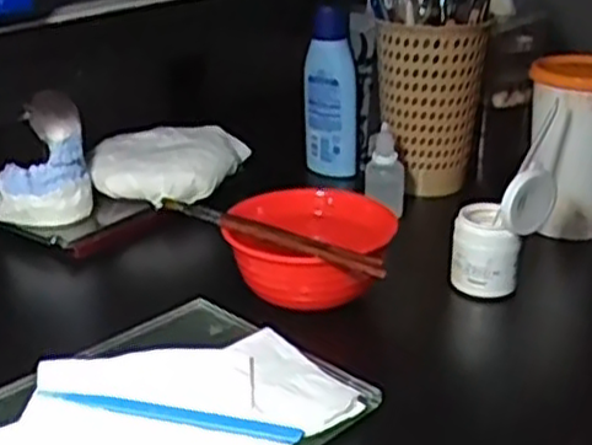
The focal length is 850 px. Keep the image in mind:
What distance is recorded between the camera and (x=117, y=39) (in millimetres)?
815

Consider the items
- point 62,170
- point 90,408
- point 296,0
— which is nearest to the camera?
point 90,408

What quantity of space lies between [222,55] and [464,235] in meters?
0.361

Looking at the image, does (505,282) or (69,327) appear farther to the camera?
(69,327)

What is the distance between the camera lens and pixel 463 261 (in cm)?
53.9

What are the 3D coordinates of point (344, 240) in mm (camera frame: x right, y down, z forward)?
(33, 12, 578)

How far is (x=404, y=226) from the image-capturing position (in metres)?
0.702

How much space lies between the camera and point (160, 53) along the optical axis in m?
0.802

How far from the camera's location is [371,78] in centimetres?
71.2

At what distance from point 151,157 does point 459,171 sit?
0.833 ft

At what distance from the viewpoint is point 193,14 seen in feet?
2.540

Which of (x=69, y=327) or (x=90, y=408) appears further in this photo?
(x=69, y=327)

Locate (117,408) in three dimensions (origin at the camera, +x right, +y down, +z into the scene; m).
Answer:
(-0.089, 0.092, 0.422)

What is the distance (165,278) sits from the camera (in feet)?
2.149

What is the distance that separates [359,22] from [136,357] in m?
0.374

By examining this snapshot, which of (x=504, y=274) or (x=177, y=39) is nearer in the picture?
(x=504, y=274)

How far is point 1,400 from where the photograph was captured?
0.442 metres

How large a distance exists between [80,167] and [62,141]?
1.04 inches

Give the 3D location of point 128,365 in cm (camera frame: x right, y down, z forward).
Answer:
(-8.7, 7.4, 44.1)

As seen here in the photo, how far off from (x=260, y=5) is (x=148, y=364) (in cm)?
40.8

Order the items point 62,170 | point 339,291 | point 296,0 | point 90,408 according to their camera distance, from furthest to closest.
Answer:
point 296,0
point 62,170
point 339,291
point 90,408

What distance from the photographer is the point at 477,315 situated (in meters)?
0.540

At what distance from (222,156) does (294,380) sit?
0.281 metres
